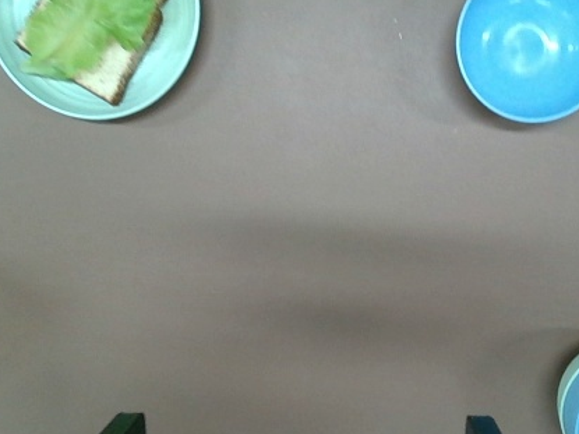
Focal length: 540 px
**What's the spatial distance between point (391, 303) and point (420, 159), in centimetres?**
Somewhere around 15 cm.

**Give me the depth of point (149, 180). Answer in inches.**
Somewhere near 21 in.

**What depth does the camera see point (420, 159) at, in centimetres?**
Roughly 51 cm.

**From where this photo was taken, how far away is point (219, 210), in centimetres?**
54 cm, roughly.

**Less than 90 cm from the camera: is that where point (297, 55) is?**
yes

